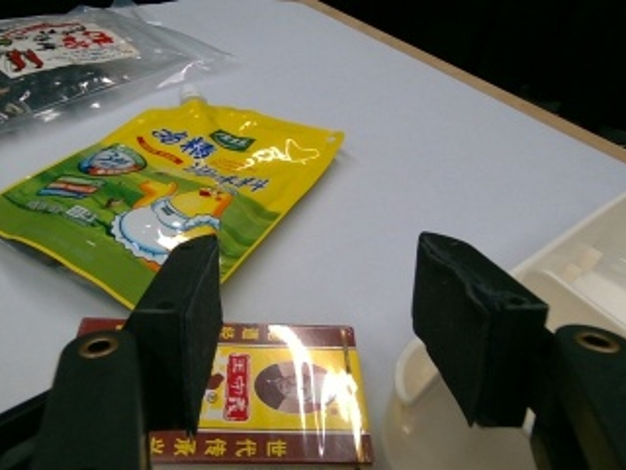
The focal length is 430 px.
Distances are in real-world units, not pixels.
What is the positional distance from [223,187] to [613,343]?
0.735 feet

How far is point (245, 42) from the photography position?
0.470 metres

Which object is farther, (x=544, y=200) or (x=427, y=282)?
(x=544, y=200)

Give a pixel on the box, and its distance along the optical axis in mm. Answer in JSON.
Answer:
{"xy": [288, 390], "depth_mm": 168}

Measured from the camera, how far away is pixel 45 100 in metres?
0.310

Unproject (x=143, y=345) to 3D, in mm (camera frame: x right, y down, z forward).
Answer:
(-28, 18, 68)

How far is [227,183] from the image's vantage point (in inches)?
10.57

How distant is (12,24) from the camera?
0.383m

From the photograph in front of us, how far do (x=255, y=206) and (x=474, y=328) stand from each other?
191 mm

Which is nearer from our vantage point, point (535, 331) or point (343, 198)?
point (535, 331)

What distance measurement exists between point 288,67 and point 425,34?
1.424 m

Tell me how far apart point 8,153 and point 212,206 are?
166mm

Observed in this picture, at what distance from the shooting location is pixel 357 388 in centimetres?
17.2

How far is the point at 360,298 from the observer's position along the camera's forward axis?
23.6 centimetres

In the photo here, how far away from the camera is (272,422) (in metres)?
0.158

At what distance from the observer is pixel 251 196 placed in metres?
0.258

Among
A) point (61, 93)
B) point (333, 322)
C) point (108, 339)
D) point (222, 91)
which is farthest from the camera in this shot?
point (222, 91)

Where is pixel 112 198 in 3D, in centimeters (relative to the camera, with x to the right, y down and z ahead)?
(-11.2, -2.0, 23.0)
